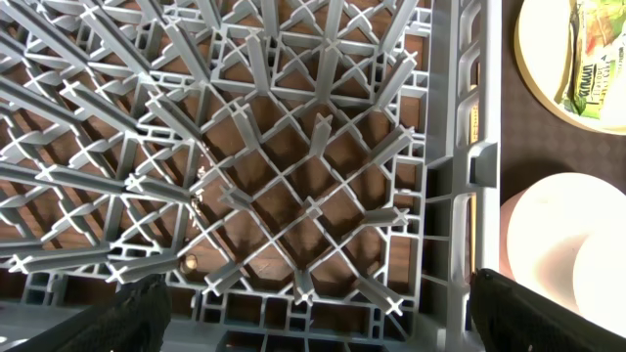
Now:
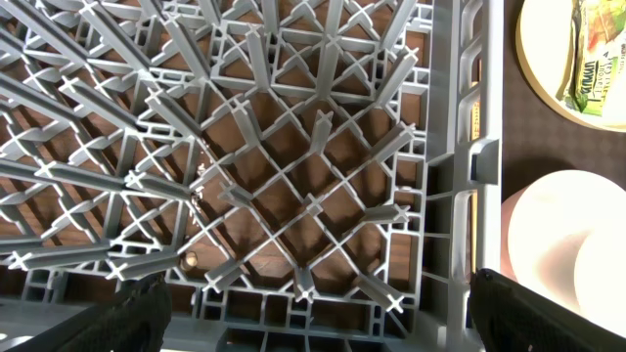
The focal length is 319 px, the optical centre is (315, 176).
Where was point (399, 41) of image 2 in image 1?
[398, 45]
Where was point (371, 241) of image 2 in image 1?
[370, 243]
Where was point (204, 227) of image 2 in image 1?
[204, 230]
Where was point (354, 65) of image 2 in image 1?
[353, 68]
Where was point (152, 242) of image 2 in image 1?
[152, 244]
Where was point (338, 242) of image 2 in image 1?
[338, 245]
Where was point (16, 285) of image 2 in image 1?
[16, 288]
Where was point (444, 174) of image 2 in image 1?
[443, 177]
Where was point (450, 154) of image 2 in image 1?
[449, 157]
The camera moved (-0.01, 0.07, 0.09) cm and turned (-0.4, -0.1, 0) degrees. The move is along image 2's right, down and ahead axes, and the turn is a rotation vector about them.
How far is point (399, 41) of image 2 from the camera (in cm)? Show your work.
Same point in image 1: (398, 45)
Lens distortion: small
With the camera's turn undone = (398, 45) rotated by (0.4, 0.1, 0) degrees = (399, 42)
Shift in y = 42 − 41 = 1 px, too small to triangulate
Depth by eye ≈ 29.9 cm
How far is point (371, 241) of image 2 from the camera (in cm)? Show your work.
Same point in image 1: (370, 243)
Lens distortion: small
With the camera's turn undone = (370, 243) rotated by (0.4, 0.1, 0) degrees = (370, 241)
Shift in x = 370 − 371 = -1 px, too small to triangulate
Depth by eye ≈ 27.6 cm
